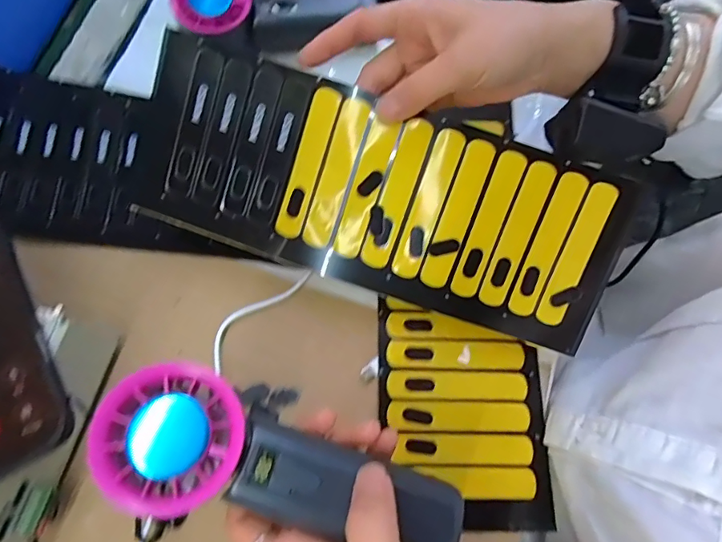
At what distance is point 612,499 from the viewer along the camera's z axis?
0.227 meters

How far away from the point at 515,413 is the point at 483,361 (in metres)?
0.038

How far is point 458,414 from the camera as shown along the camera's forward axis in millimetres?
305

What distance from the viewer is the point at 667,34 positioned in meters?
0.266

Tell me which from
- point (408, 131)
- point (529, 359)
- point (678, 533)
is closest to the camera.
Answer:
point (678, 533)

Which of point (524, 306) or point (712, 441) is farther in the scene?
point (524, 306)

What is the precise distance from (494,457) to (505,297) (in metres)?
0.101

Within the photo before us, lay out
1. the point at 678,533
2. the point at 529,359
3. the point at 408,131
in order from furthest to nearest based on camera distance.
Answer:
the point at 529,359 → the point at 408,131 → the point at 678,533

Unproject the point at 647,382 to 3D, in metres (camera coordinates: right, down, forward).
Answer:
(0.149, 0.057, 0.246)

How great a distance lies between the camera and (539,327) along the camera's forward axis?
12.04 inches

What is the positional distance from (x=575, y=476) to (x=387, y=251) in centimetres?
16.3

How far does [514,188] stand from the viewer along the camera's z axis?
11.27 inches

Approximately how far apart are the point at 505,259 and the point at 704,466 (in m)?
0.143

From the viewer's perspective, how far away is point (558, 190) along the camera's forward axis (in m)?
0.288

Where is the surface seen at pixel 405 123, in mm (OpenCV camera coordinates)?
(26, -87, 281)

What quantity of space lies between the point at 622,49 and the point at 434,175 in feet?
0.403

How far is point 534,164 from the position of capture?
28.2 centimetres

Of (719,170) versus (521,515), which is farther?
(719,170)

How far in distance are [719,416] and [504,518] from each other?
134mm

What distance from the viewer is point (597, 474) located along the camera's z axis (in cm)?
24.0

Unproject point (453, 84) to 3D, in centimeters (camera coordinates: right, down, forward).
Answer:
(5.2, -10.6, 26.9)

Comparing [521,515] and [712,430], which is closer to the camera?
[712,430]

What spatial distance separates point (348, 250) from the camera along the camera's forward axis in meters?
0.301
